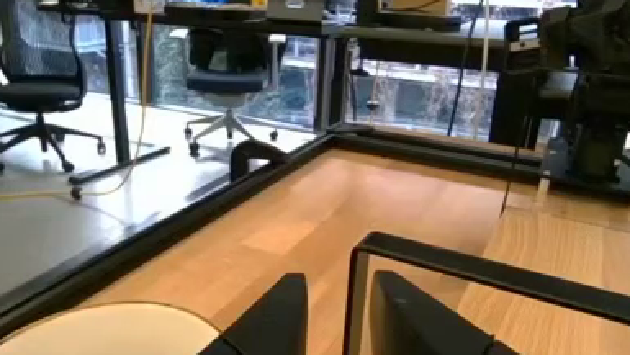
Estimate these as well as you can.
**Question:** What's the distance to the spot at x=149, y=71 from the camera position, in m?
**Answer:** 3.795

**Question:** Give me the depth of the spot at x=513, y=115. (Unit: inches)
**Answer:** 42.3

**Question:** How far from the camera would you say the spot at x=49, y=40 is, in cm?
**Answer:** 331.9

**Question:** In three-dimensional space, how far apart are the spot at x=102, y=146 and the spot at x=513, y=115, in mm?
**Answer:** 2579

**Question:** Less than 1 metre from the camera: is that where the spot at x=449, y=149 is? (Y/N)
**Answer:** Y.

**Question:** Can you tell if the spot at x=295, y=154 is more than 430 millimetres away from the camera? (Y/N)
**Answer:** Y.

